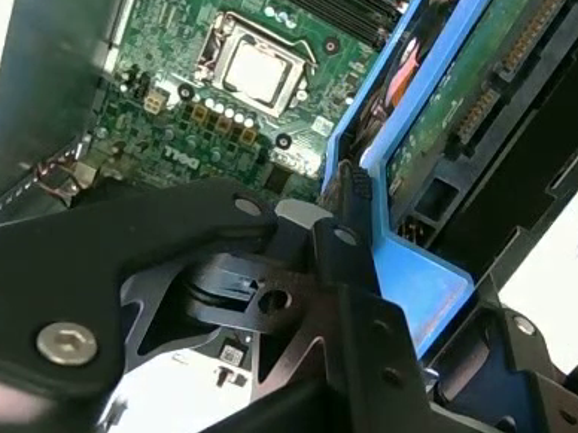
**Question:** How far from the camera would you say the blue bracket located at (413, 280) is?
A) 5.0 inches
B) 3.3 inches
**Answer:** A

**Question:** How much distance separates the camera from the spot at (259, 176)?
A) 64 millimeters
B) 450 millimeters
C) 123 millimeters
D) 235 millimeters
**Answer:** B

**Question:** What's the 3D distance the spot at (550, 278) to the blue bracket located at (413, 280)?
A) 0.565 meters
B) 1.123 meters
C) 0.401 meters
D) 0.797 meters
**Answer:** C

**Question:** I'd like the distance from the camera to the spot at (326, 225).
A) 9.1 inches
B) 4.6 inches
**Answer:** B

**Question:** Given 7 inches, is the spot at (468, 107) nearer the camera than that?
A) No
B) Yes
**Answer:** B

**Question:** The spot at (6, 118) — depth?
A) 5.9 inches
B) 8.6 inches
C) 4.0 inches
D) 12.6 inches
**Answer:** D

